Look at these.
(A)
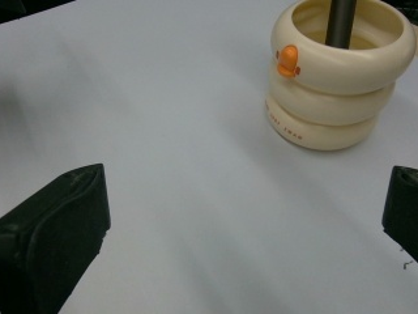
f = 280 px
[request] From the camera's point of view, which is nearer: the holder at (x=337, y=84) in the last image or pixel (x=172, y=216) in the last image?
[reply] The holder at (x=337, y=84) in the last image.
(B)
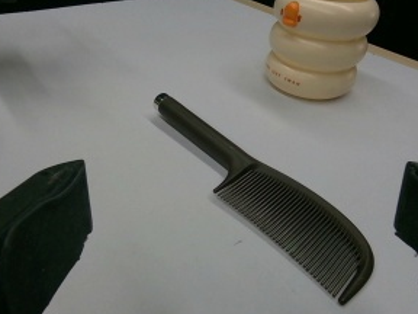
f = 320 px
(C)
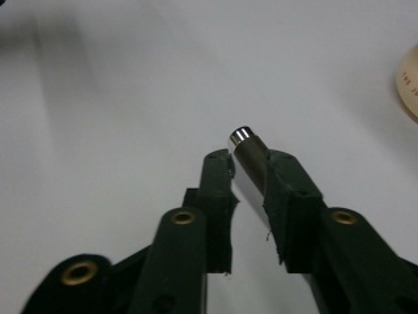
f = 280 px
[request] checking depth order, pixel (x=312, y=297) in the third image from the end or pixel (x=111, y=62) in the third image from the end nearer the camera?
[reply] Pixel (x=312, y=297) in the third image from the end.
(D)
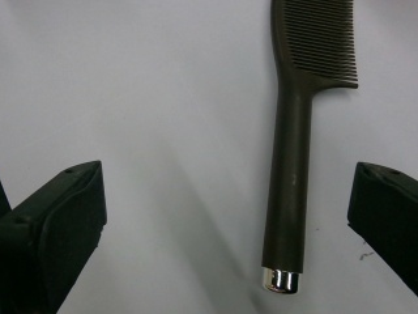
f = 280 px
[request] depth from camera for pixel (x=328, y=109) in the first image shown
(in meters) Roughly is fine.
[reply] ~0.21 m.
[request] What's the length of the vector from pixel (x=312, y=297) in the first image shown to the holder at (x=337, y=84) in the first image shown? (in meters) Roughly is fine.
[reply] ~0.14 m.
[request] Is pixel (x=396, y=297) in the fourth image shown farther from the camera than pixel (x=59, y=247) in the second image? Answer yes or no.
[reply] Yes.
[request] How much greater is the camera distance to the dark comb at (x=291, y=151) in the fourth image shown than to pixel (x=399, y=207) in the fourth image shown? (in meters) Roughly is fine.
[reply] ~0.07 m.
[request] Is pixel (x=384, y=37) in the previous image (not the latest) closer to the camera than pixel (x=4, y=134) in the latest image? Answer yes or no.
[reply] No.
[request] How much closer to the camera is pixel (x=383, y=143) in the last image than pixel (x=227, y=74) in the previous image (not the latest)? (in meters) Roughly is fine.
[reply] 0.08 m.
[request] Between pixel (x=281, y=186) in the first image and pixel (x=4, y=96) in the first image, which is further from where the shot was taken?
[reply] Pixel (x=4, y=96) in the first image.
